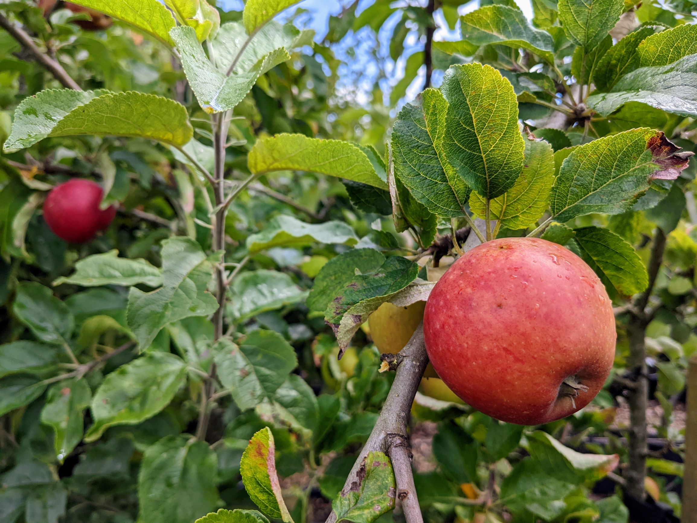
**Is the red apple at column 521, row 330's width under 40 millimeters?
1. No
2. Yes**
1

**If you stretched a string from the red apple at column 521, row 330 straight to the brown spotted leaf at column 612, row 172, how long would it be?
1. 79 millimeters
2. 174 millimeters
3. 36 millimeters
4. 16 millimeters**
1

